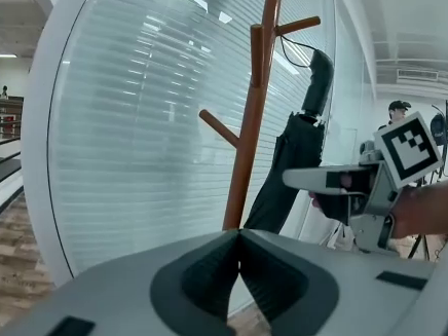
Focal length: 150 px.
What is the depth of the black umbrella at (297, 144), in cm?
22.0
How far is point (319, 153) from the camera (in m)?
0.208
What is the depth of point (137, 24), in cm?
21.8
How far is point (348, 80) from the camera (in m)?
1.014
